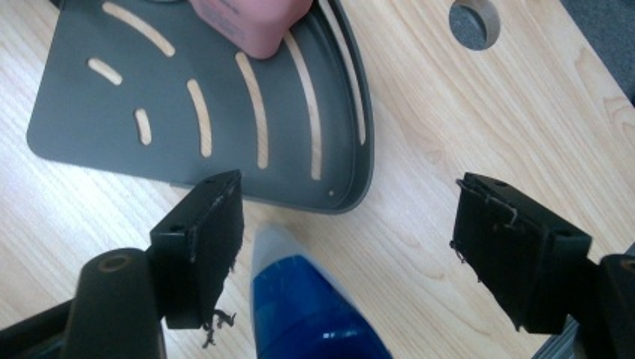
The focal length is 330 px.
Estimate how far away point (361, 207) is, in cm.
25.2
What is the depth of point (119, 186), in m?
0.221
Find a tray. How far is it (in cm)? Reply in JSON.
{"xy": [186, 105], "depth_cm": 23.0}
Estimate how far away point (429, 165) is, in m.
0.265
